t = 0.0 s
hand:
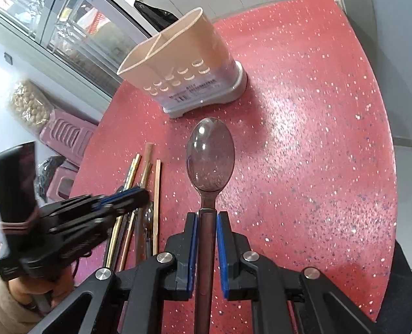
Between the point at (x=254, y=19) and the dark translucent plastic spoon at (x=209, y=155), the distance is 43.7 cm.
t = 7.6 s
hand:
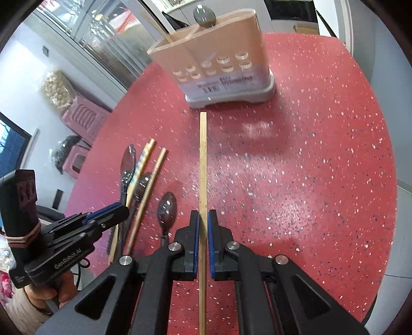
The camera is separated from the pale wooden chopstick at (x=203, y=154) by 13.9 cm.
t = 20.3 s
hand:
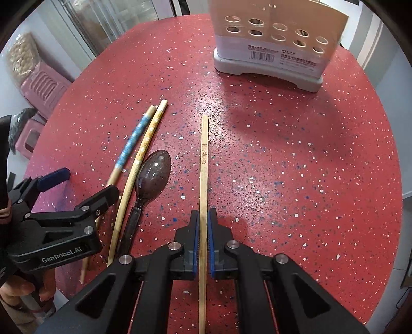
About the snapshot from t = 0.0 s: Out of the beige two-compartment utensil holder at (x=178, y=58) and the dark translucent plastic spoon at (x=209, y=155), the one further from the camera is the beige two-compartment utensil holder.
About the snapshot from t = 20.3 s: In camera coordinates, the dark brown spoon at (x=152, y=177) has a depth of 13.9 cm.
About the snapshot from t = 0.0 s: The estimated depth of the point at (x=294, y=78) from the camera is 23.5 cm.
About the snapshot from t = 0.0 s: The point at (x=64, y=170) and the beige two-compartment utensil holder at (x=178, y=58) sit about 155.4 cm from each other.
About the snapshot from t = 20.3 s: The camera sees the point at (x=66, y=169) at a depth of 15.8 cm.
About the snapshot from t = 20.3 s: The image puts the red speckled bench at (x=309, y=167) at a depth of 12.7 cm.
